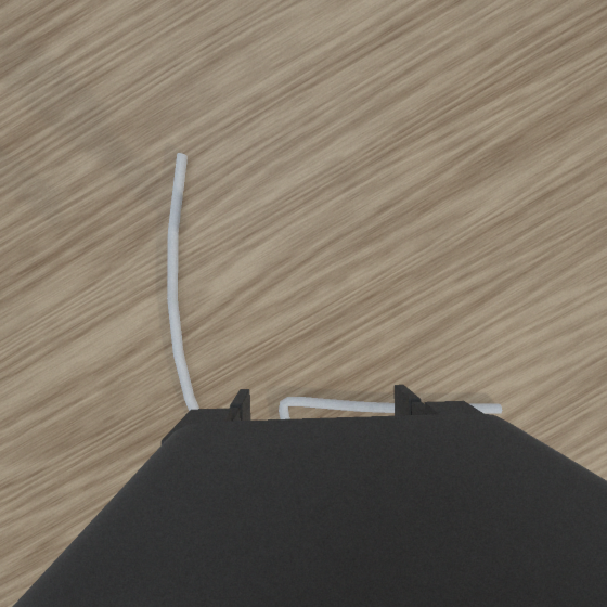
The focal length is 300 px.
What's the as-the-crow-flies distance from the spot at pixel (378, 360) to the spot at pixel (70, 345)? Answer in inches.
8.8 inches

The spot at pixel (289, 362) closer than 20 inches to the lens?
yes

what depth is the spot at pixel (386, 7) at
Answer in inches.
8.3 inches

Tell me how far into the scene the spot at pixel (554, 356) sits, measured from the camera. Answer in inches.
8.5 inches

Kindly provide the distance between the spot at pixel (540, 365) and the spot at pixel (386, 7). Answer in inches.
10.8 inches

